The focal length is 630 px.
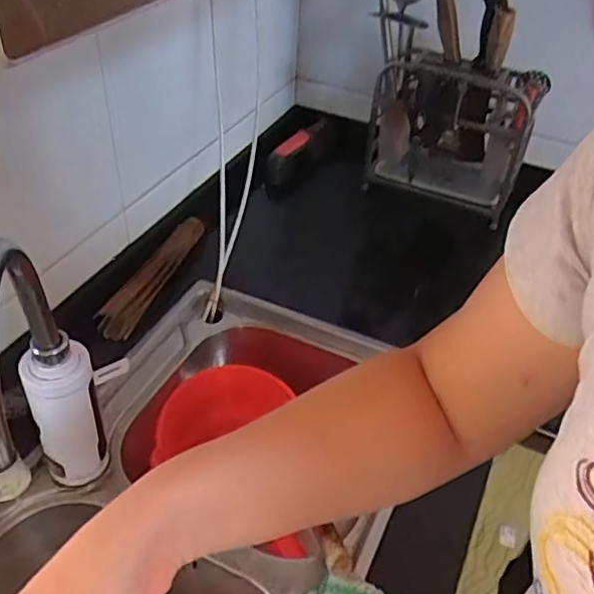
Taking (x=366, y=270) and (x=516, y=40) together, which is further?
(x=366, y=270)

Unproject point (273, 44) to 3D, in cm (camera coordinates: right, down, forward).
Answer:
(-4.1, -43.5, 108.1)

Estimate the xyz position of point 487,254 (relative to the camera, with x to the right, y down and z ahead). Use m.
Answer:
(0.343, -0.077, 1.128)

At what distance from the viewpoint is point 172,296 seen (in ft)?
3.067

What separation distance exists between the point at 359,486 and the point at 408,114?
2.648 feet

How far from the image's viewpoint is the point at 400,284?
4.906 ft

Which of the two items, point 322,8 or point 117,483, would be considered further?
point 322,8

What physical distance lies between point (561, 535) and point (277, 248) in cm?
108.2

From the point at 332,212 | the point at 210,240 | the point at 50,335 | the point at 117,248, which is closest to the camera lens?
the point at 50,335

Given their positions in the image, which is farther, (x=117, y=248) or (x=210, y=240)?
(x=210, y=240)

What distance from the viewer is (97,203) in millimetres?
826

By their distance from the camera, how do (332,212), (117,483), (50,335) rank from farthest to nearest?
(332,212) → (117,483) → (50,335)

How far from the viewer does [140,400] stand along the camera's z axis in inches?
31.97

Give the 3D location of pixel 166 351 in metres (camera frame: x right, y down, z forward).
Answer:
(-0.182, 0.076, 0.878)

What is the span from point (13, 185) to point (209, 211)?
39.2 cm

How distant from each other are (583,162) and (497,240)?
0.846 m

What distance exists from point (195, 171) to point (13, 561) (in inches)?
24.36

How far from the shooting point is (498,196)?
1.075 meters

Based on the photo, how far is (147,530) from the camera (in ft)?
1.072

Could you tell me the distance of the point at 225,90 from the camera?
3.244 ft

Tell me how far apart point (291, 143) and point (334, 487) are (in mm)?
896

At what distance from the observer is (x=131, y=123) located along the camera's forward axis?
2.637ft

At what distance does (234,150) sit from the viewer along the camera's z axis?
3.714 feet
